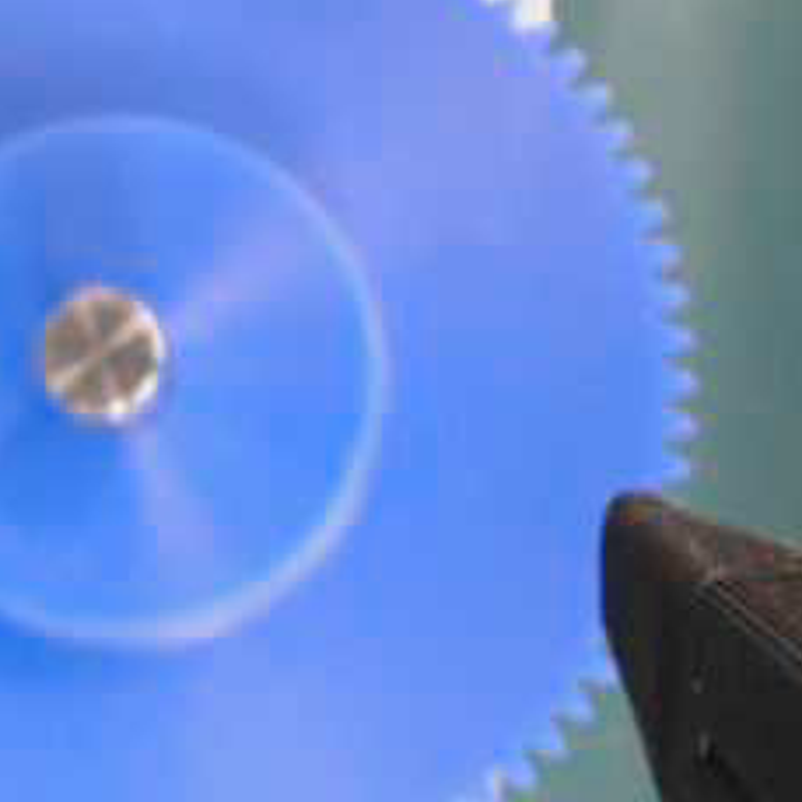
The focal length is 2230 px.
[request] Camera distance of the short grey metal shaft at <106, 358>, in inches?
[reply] It's about 8.0 in away.
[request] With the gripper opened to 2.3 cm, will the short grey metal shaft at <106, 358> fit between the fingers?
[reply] Yes
